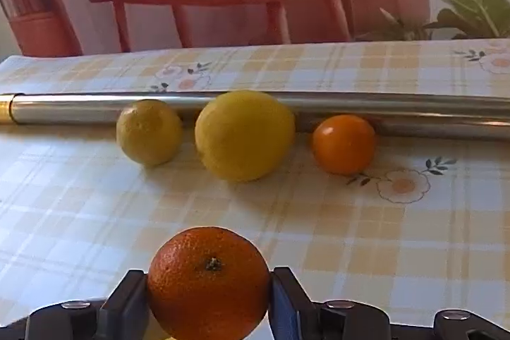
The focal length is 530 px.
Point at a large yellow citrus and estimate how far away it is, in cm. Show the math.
Pixel: (242, 133)
Edges: (195, 136), (293, 136)
Apparent size = 293 - 195 = 98 px
True size ≈ 6.0 cm
Distance = focal length * true size / apparent size = 530 * 6.0 / 98 = 32.4 cm
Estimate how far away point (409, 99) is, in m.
0.310
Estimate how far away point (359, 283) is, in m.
0.250
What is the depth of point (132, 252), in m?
0.311
